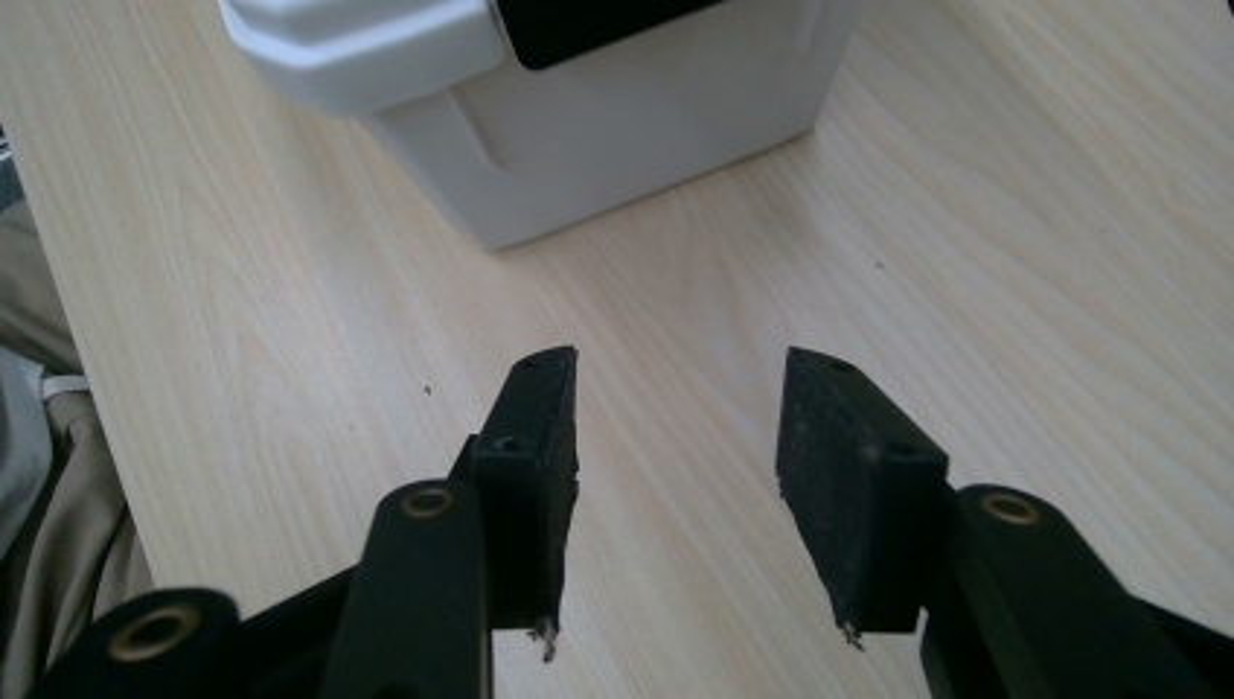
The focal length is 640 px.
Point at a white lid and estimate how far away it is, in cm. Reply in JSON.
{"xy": [353, 56], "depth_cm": 13.4}
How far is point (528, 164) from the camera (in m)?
0.206
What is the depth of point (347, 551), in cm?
24.2
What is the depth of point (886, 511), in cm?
7.1
